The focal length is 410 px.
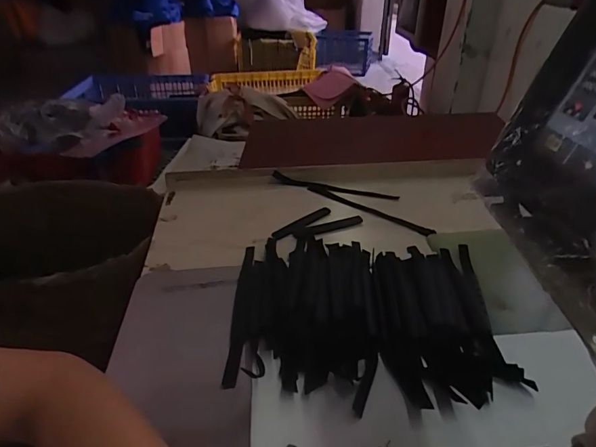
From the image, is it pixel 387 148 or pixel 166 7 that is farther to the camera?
pixel 166 7

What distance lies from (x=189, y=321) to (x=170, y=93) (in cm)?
206.7

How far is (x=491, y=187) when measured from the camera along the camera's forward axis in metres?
0.240

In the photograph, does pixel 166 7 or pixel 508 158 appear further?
pixel 166 7

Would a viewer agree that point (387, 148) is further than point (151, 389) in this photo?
Yes

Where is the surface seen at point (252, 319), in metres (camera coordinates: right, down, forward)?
(-0.052, 0.109, 0.472)

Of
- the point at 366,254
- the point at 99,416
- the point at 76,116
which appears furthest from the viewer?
the point at 76,116

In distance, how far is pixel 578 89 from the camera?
203 mm

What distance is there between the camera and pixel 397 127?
1.175 metres

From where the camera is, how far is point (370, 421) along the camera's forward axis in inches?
14.71

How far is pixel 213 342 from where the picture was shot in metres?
0.450

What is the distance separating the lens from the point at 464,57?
8.215ft

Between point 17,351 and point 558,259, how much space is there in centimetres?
36.7

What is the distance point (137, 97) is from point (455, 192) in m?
1.975

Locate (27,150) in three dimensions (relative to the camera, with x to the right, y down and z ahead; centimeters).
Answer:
(-68.8, -18.5, 105.9)

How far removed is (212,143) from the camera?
1.418 meters

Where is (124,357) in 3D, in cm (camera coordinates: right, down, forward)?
(-17.9, 13.8, 42.7)

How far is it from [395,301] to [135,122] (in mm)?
1045

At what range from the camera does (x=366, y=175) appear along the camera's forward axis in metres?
0.765

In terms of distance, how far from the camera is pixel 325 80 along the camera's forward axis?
2642 mm

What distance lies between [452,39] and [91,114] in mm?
2187

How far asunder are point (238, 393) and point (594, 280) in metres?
0.329

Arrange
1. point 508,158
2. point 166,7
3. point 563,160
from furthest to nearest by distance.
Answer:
point 166,7, point 508,158, point 563,160
